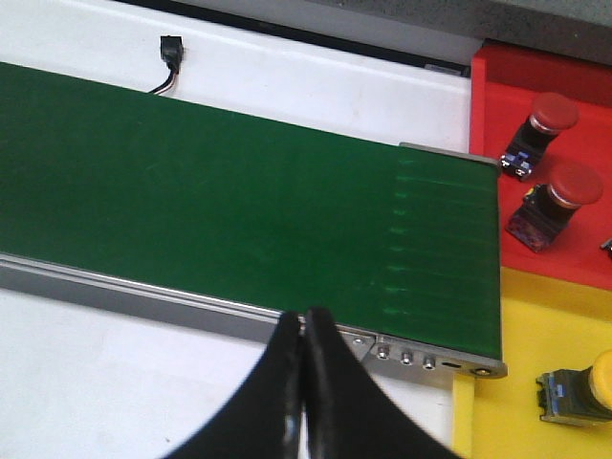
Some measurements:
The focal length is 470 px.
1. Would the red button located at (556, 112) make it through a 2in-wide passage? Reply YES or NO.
YES
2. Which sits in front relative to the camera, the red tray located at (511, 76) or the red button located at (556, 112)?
The red button, by the look of it.
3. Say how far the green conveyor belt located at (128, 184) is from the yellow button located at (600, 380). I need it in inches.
It's about 12.4in.
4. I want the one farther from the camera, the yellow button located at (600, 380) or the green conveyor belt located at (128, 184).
The green conveyor belt sits farther back.
